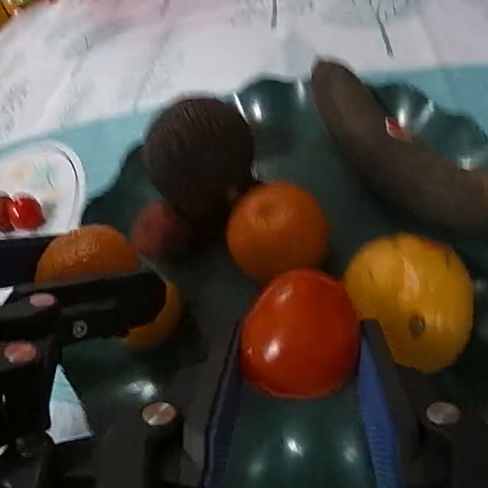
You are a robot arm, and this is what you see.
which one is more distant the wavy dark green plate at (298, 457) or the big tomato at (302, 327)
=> the wavy dark green plate
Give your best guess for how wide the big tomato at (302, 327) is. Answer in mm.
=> approx. 31 millimetres
